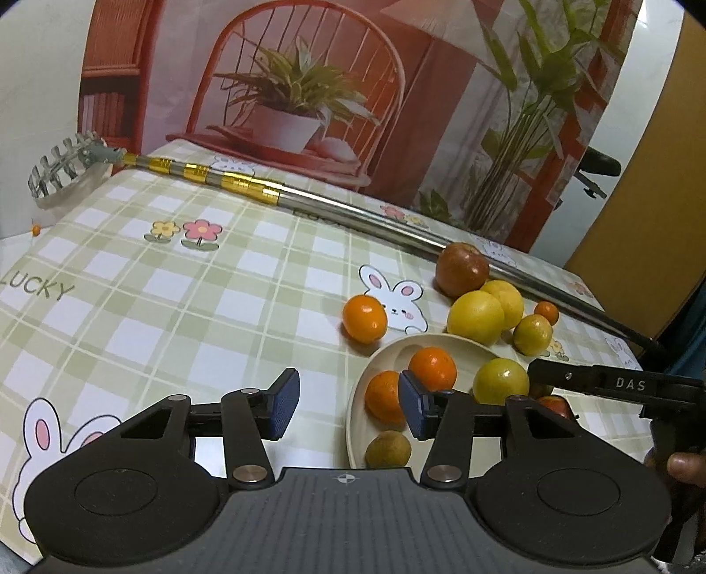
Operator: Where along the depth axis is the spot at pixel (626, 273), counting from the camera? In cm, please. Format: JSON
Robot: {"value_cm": 54.9}
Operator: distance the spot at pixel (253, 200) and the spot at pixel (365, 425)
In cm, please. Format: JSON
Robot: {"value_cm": 30.0}
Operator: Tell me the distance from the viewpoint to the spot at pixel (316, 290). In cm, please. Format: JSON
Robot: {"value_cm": 29.8}
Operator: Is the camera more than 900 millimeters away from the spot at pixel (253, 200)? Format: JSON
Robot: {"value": false}
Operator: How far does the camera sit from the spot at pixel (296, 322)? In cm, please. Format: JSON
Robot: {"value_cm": 26.0}
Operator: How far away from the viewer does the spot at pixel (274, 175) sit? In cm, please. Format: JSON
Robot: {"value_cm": 46.5}
